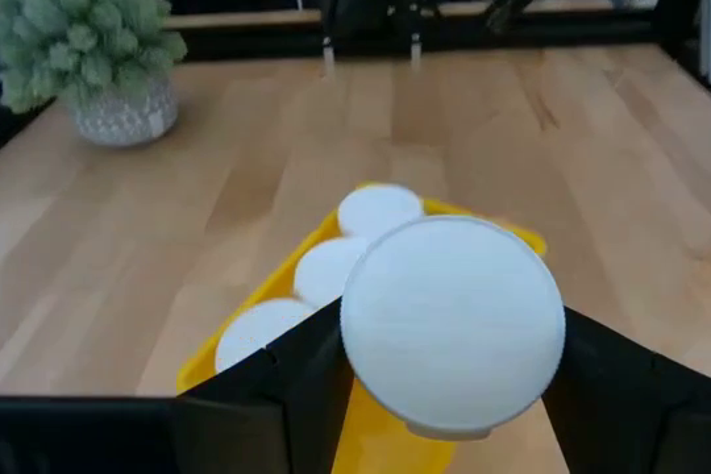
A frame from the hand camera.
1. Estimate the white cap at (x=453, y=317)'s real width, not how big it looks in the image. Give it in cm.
approximately 4.2 cm
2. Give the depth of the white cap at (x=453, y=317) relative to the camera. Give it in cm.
approximately 8.2 cm
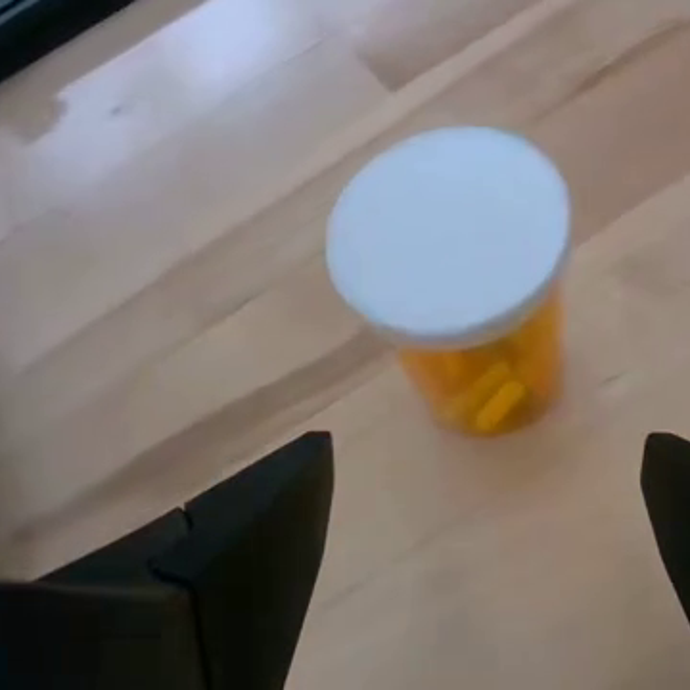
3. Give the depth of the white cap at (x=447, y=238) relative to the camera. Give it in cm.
approximately 10.8 cm
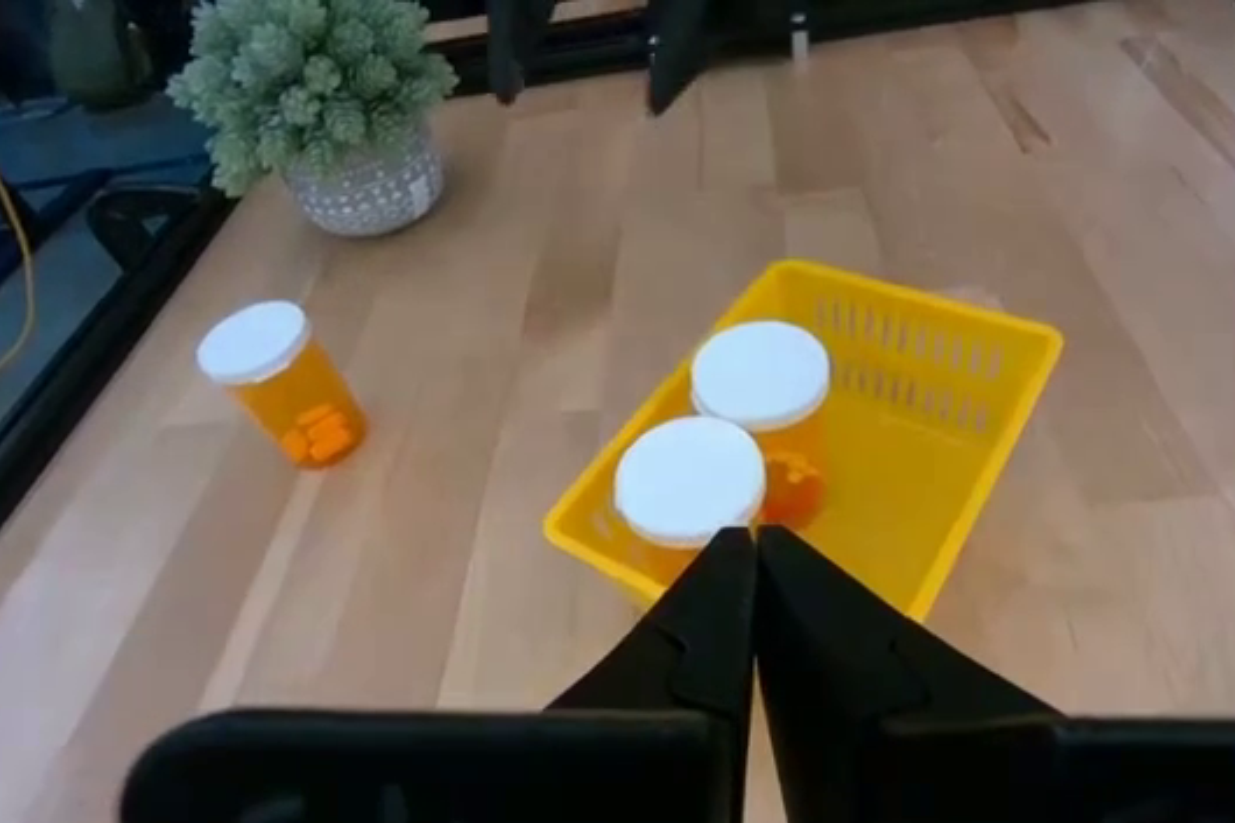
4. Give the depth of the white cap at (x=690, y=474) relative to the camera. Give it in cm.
approximately 21.0 cm
